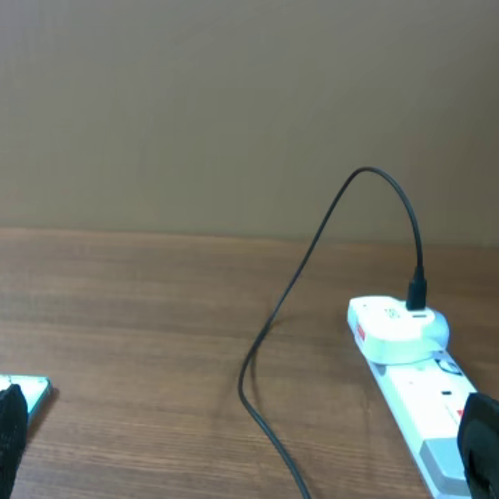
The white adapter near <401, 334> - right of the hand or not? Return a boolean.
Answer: True
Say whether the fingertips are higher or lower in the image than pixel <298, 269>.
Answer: Lower.
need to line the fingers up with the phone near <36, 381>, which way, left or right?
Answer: Left.
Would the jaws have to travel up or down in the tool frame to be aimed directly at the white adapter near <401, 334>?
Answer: Down.
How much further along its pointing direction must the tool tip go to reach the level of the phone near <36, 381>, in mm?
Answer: About 211mm.
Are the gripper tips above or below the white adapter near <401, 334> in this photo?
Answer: Below.
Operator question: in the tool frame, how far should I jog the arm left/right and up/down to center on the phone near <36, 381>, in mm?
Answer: Left by 169mm; down by 178mm.
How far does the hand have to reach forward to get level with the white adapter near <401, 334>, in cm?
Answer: About 21.8cm.
